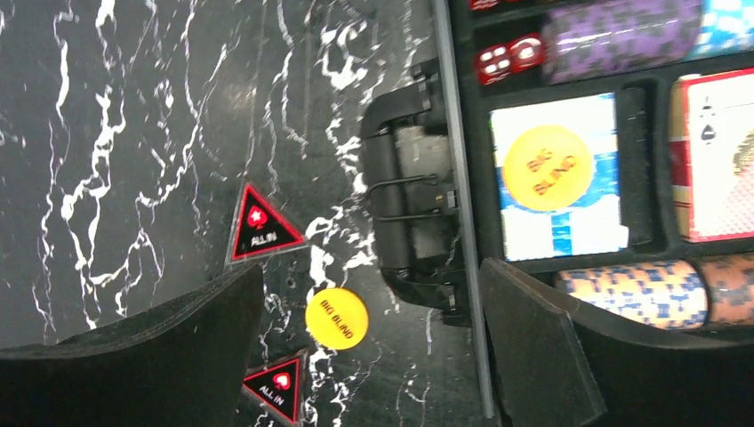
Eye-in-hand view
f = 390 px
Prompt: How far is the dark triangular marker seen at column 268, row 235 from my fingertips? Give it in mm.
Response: I'd put it at 155 millimetres.

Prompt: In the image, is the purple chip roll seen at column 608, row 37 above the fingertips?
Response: Yep.

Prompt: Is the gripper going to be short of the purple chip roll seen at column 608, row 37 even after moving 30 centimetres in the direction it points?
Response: nope

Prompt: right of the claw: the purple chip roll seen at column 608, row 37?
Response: yep

